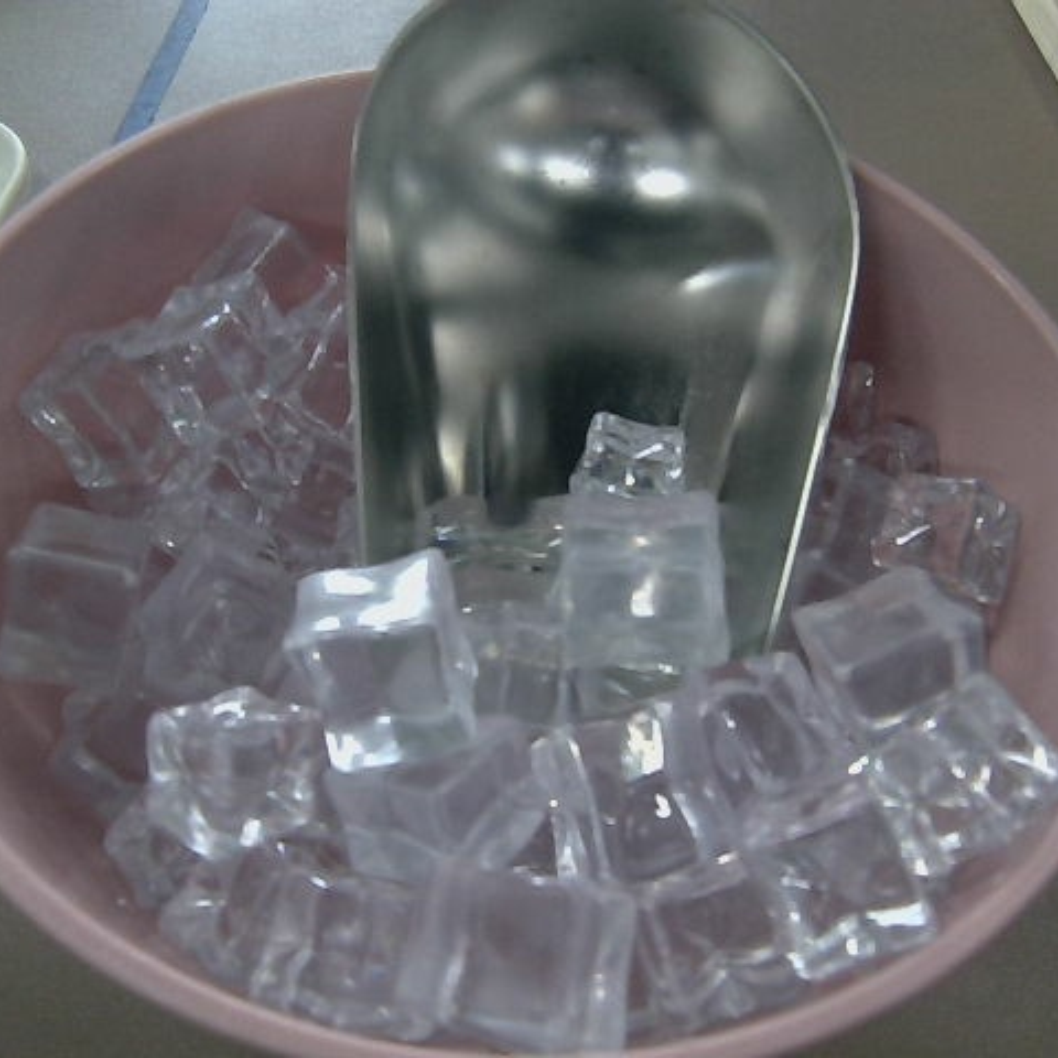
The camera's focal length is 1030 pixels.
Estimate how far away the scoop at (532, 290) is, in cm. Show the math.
Real size ≈ 9.6 cm
Edges: (350, 258), (842, 345)
Size in pixels = √((842 - 350)² + (345 - 258)²) = 500 px
Distance = focal length × real size / size in pixels = 1030 × 9.6 / 500 = 19.8 cm
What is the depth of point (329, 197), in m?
0.227
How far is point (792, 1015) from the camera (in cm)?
11.9
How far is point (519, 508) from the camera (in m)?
0.191
